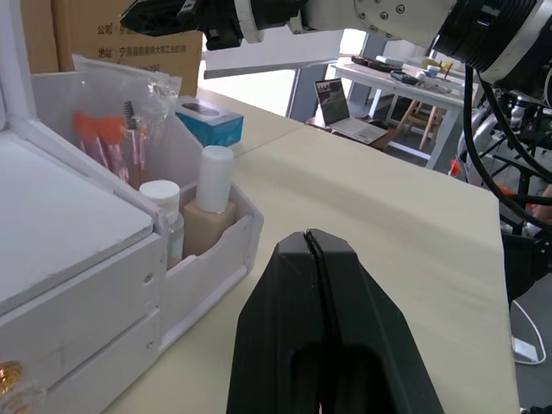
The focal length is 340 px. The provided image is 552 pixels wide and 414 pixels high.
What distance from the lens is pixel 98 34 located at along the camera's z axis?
1.430 feet

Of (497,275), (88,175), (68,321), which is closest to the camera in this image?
(68,321)

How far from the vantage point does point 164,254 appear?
0.179 m

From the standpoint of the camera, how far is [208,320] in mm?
264

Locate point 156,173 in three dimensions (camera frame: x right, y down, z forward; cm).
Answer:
(-10.6, -2.9, 30.4)

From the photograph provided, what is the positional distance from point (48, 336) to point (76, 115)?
0.684 ft

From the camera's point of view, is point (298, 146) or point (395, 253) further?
point (298, 146)

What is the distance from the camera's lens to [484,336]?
30.1 cm

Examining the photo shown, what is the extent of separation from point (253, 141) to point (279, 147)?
1.83 inches

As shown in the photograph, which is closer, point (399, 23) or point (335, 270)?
point (335, 270)

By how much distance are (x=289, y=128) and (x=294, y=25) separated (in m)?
0.426

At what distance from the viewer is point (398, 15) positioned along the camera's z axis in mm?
236

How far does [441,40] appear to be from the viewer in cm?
23.7

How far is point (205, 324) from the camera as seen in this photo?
261 millimetres

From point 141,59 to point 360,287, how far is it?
0.554 m

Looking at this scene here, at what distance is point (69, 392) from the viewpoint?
0.156 m

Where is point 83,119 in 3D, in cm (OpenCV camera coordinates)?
(-15.7, -7.1, 27.6)

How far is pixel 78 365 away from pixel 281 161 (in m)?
0.427

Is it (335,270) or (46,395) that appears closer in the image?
(335,270)

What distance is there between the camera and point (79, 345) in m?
0.148

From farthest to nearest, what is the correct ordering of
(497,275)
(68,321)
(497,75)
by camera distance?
(497,275), (497,75), (68,321)

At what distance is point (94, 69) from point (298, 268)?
0.947 ft

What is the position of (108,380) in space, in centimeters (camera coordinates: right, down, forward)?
(-9.0, 9.4, 18.1)
